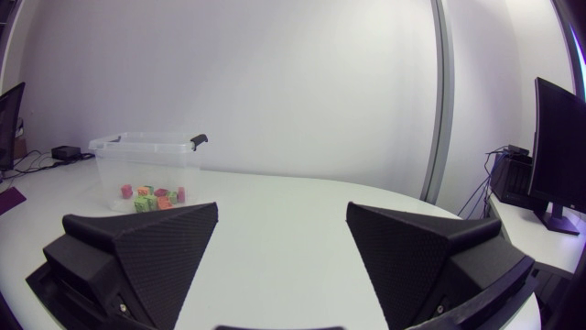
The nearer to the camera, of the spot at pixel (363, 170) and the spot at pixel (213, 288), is the spot at pixel (213, 288).
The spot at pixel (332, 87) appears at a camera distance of 75 cm.
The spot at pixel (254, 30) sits 70 cm from the camera.
